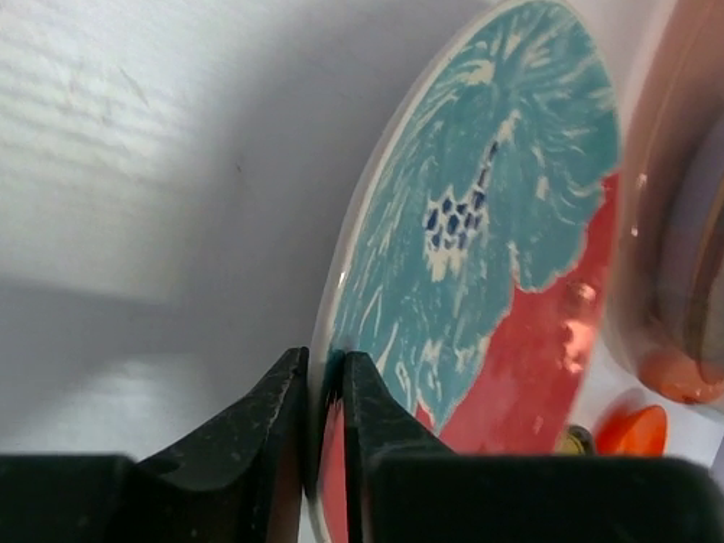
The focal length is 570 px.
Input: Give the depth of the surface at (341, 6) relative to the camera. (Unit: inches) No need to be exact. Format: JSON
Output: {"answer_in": 6}
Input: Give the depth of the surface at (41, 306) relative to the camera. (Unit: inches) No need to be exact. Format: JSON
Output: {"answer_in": 5}
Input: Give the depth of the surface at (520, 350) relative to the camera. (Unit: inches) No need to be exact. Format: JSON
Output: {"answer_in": 10}
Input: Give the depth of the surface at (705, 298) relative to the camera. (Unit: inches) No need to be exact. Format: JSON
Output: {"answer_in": 14}
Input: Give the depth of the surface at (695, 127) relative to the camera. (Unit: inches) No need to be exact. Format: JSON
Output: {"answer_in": 14}
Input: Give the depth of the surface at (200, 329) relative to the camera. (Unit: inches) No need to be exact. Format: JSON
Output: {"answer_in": 6}
